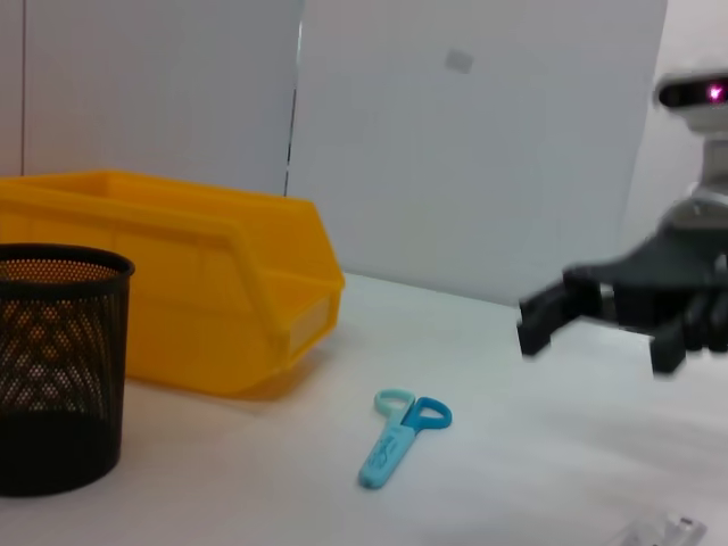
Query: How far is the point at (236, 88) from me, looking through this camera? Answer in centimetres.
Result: 73.7 centimeters
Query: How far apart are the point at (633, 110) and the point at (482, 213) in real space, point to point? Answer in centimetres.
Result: 19.1 centimeters
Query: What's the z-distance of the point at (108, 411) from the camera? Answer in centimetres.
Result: 34.9 centimeters
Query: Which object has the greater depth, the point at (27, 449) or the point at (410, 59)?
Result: the point at (410, 59)
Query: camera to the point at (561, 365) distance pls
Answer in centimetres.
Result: 61.4 centimeters
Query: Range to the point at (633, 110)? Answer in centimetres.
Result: 74.4 centimeters
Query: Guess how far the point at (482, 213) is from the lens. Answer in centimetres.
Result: 81.0 centimeters
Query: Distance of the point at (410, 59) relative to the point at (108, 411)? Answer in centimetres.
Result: 58.2 centimeters
